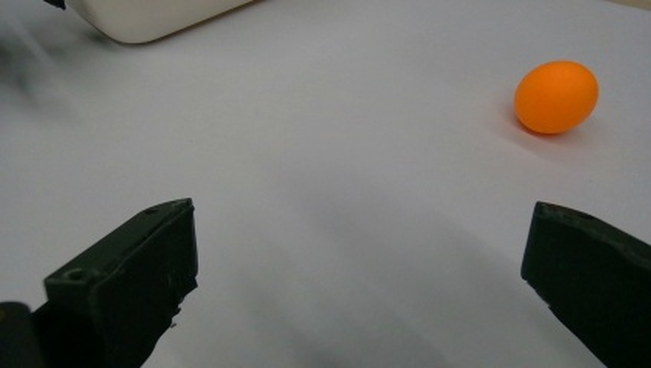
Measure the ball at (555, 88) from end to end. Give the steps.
Real size ~ 3.9 cm
Endpoints: (555, 62), (555, 134)
Size in the image = 134 - 62 = 72 px
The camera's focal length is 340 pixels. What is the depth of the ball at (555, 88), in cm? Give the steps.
Distance from the camera = focal length * real size / size in the image = 340 * 3.9 / 72 = 18.4 cm
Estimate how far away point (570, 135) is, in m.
0.195
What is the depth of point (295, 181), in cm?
18.3
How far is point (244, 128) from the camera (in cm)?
21.4
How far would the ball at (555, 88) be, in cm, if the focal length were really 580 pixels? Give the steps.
Distance from the camera = focal length * real size / size in the image = 580 * 3.9 / 72 = 31.4 cm
